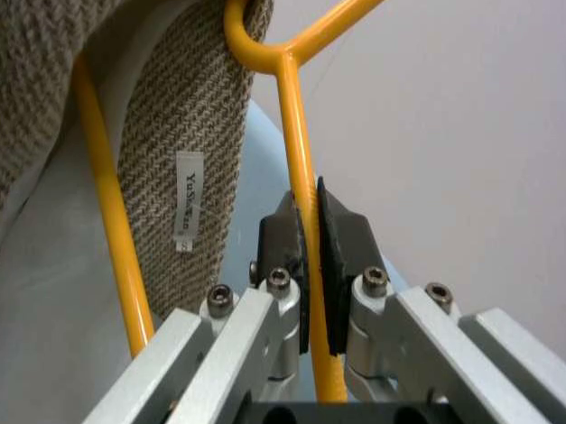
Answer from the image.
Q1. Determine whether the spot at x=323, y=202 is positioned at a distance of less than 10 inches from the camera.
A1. yes

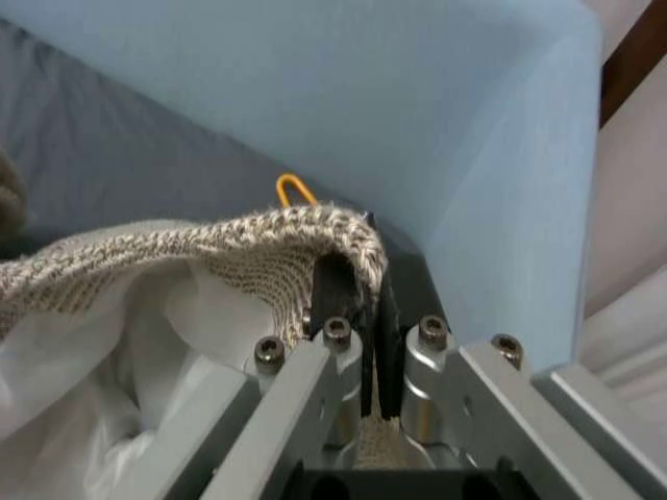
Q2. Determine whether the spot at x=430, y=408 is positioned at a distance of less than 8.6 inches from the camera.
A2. yes

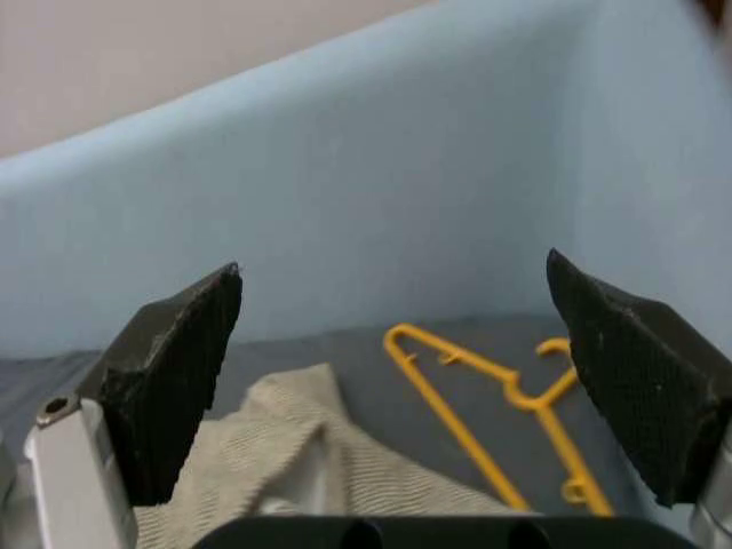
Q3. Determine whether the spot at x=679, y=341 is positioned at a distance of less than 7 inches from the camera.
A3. yes

